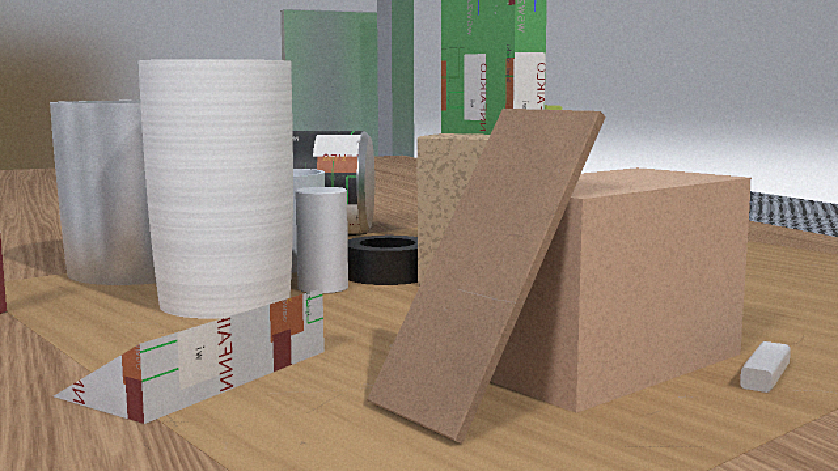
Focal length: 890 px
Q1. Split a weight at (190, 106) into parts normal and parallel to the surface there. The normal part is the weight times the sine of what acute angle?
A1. 0°

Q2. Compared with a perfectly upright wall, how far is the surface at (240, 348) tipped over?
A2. 0°

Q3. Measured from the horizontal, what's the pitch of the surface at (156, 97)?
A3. 90°

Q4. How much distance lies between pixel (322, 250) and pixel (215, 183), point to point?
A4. 0.077 m

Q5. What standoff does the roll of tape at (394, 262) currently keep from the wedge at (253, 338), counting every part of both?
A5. 0.110 m

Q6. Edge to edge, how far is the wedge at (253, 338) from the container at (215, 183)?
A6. 0.029 m

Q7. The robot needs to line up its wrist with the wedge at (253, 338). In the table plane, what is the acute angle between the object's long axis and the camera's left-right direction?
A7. 57°

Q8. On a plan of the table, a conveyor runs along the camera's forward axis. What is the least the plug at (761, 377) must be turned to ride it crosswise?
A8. 59°

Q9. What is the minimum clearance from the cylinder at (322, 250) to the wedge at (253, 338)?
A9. 0.079 m

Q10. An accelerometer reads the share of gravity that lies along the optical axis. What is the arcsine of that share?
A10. 10°

